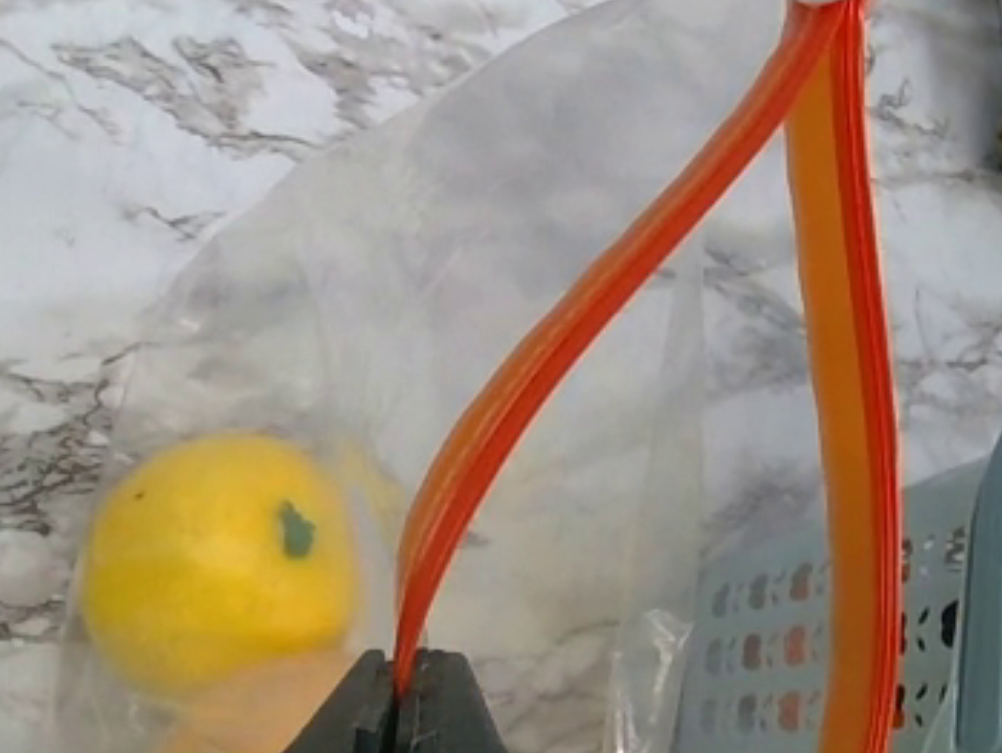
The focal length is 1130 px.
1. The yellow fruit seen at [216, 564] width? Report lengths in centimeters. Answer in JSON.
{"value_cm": 7.8}
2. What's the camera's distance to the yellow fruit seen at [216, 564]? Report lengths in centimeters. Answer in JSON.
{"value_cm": 29.7}
